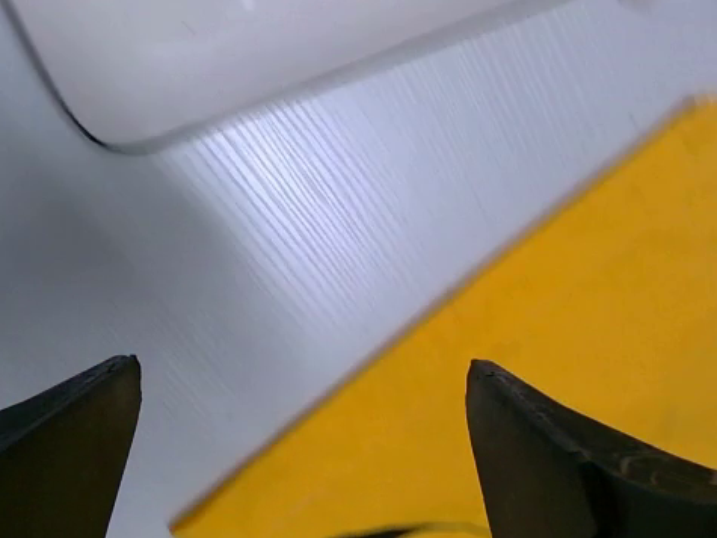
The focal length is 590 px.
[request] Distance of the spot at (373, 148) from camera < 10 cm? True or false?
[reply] false
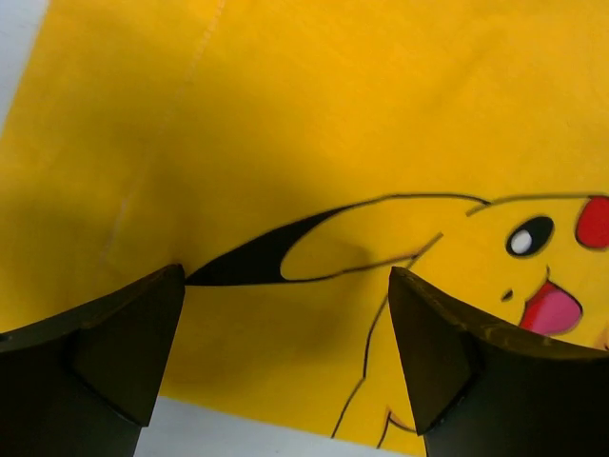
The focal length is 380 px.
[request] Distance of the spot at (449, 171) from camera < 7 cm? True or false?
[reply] false
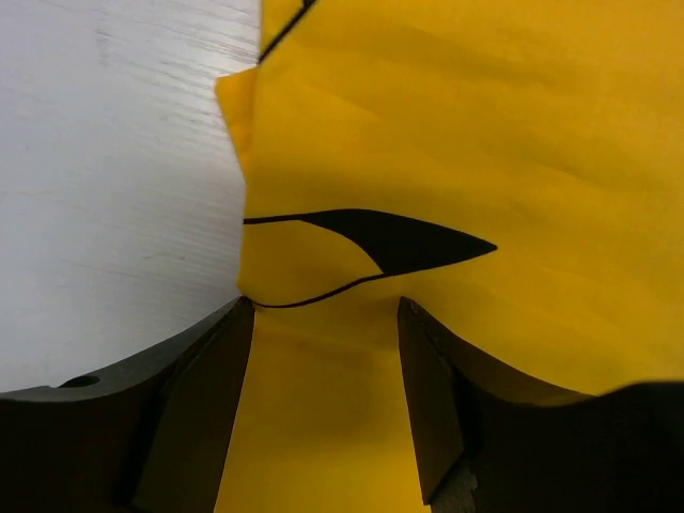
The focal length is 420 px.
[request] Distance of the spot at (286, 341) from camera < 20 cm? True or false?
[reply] true
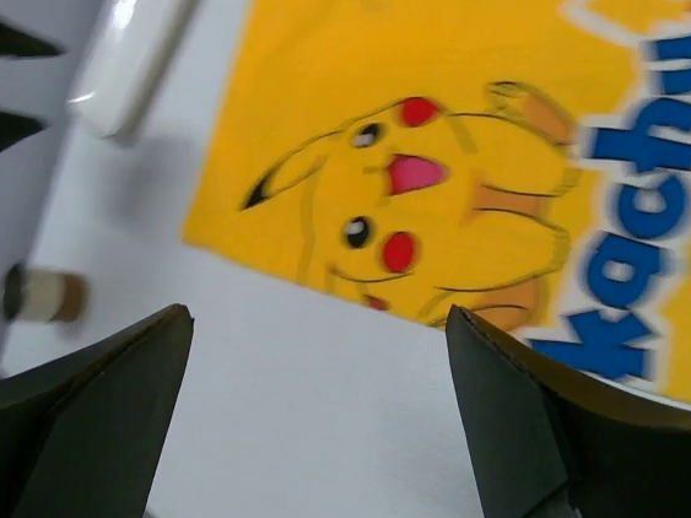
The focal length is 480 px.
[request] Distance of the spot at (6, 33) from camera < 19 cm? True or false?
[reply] false
